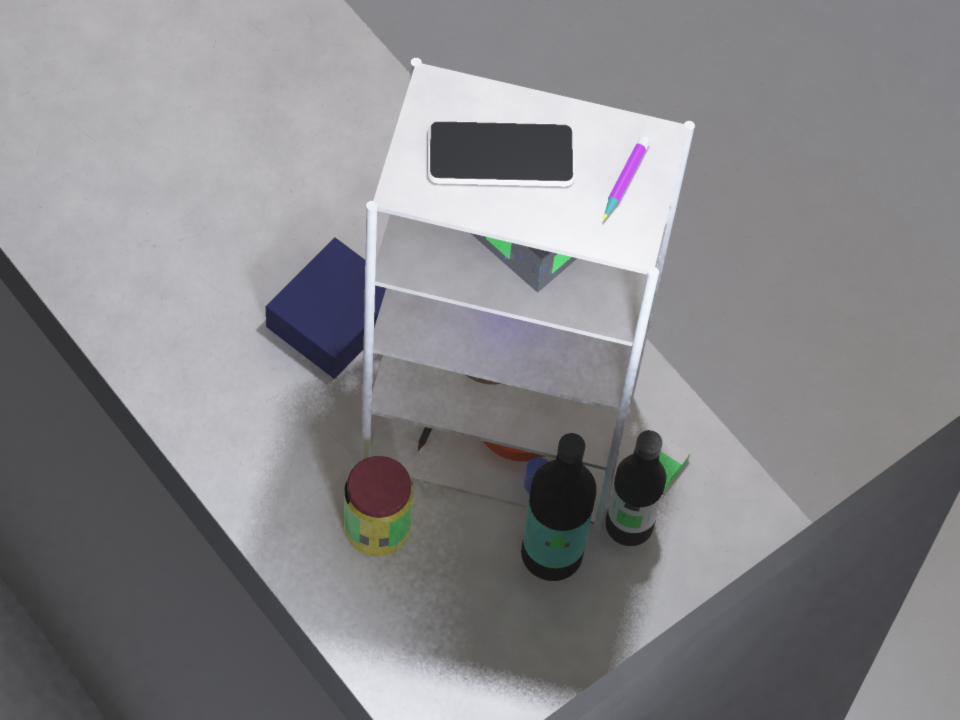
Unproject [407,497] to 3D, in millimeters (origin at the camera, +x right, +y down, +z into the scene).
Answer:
(-85, 162, 3077)

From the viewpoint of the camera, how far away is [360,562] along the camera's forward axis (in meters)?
3.171

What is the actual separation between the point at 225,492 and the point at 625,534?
0.492 metres

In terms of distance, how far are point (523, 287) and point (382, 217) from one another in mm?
618

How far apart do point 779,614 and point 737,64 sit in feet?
6.319

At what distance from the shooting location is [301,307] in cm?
326.5

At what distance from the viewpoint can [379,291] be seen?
129.20 inches

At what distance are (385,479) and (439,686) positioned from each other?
25.5 cm

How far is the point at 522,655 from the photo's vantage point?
123.04 inches

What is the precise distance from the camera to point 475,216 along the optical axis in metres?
2.671

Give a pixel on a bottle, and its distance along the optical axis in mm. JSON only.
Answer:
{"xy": [559, 513], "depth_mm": 3003}

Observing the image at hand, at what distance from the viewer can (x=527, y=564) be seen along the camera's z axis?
10.393 feet

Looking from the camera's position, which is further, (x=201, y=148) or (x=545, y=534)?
(x=201, y=148)

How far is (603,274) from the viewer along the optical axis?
282.6cm

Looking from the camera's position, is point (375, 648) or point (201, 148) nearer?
point (375, 648)

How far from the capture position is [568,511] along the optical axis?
3.001 m

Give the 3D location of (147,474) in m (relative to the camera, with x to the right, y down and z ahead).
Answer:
(-0.341, 0.117, 2.680)

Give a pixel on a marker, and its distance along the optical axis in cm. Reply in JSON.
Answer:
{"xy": [626, 174], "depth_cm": 268.9}

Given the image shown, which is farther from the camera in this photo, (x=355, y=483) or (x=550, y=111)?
(x=355, y=483)
